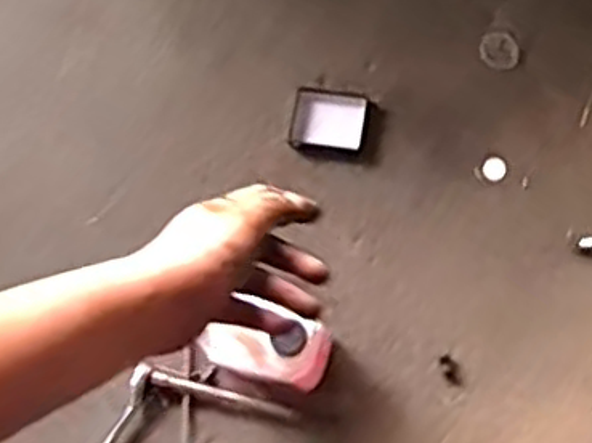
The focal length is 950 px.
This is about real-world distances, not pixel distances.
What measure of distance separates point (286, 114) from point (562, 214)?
47.0 cm

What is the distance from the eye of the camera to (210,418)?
1485mm

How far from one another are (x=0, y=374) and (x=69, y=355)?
0.037 meters

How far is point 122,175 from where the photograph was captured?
1581 millimetres

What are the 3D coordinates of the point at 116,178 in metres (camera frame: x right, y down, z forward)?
(-0.285, -0.072, 1.585)

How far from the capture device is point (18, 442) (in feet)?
4.901

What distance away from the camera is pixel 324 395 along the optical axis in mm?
1465

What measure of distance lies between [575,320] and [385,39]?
0.553 meters

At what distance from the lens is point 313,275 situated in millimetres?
678

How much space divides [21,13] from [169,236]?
1151 mm

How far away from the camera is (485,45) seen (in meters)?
1.548

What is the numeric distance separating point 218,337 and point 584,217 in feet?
1.930

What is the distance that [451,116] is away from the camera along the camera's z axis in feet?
5.018

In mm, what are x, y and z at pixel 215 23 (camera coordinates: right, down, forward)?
(-134, -335, 1613)

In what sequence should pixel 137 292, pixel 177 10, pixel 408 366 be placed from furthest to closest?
pixel 177 10 → pixel 408 366 → pixel 137 292

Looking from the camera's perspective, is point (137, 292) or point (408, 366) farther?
point (408, 366)

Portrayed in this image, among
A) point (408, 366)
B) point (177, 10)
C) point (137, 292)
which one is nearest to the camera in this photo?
point (137, 292)

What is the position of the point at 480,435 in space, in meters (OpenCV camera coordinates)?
(0.275, 0.316, 1.431)

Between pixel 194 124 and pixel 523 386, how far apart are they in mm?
664

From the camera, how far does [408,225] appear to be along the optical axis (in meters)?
1.514

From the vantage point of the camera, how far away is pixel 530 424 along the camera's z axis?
55.89 inches
